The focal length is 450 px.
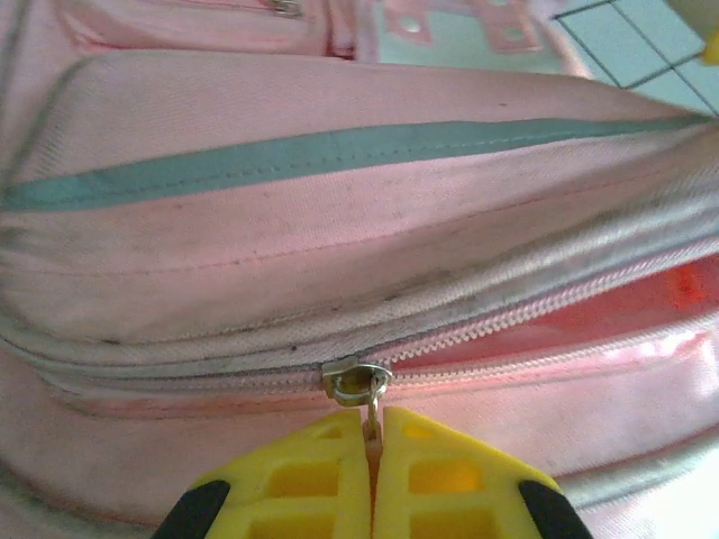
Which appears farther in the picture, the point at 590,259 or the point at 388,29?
the point at 388,29

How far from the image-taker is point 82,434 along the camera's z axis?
0.336 feet

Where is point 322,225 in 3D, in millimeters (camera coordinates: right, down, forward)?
(-8, -11, 107)

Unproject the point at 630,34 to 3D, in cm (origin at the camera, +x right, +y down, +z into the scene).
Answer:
(29.1, -25.3, 46.8)

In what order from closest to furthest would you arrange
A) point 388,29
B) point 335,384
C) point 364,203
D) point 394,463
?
point 394,463 → point 335,384 → point 364,203 → point 388,29

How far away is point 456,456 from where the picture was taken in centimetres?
7.2

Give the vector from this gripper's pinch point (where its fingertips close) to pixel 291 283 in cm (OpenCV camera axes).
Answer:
(-1.6, -3.2, 0.7)

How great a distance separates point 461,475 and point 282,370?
0.04m

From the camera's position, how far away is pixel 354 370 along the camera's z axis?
9.0 cm

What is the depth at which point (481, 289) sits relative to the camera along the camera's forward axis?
0.09 meters

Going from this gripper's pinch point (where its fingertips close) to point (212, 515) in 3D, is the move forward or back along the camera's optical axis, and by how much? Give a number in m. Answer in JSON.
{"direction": "back", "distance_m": 0.038}

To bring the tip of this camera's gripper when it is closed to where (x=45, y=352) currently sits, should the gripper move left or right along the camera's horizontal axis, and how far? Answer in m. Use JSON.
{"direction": "left", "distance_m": 0.067}

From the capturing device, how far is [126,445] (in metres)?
0.10

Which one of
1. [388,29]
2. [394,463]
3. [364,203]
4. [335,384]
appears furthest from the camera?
[388,29]

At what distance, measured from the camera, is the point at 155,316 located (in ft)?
0.31

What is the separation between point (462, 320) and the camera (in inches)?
3.58

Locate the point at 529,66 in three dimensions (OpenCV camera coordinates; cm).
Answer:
(8.9, -10.6, 22.8)

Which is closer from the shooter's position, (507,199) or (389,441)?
(389,441)

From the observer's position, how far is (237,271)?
0.331 ft

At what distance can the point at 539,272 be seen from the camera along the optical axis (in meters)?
0.09

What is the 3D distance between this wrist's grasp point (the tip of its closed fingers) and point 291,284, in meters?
0.04

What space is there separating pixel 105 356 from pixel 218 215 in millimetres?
39

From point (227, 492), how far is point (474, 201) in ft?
0.28

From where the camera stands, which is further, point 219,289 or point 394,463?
point 219,289

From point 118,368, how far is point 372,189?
70 millimetres

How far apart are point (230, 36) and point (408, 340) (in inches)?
6.77
